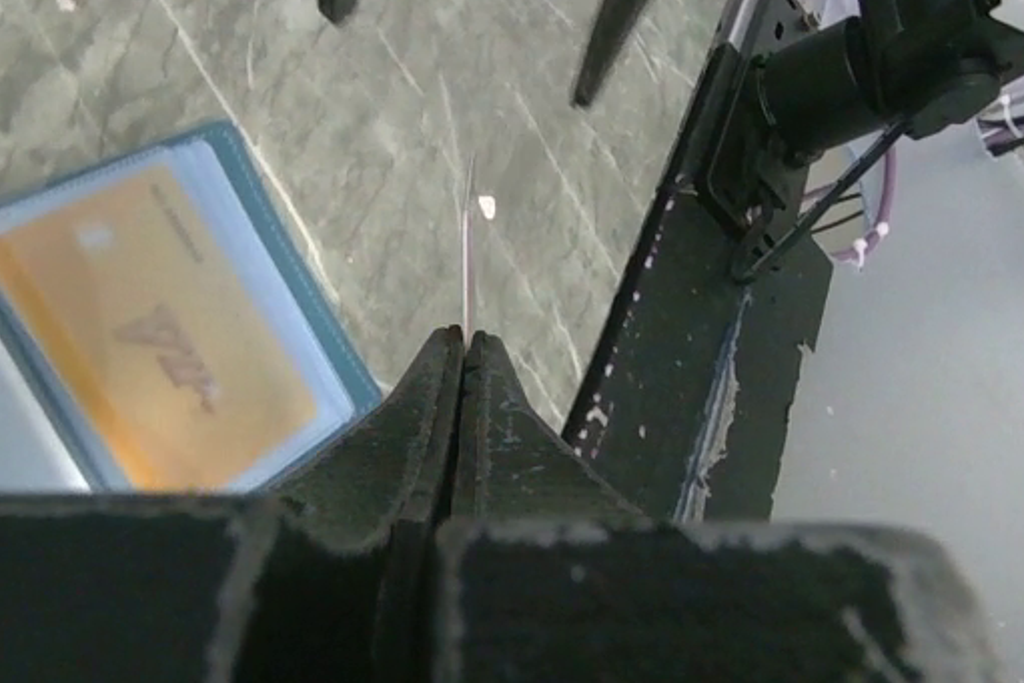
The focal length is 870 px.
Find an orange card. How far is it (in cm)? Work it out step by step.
Position in the image: (111, 271)
Edges: (70, 205), (239, 473)
Size in the image = √((239 - 70)² + (473 - 205)²) = 317 px
Physical size ≈ 8.5 cm
Distance from the camera = focal length × physical size / size in the image = 870 × 8.5 / 317 = 23.3 cm
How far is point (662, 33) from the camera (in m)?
0.457
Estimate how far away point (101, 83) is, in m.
0.255
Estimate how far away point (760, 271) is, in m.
0.434
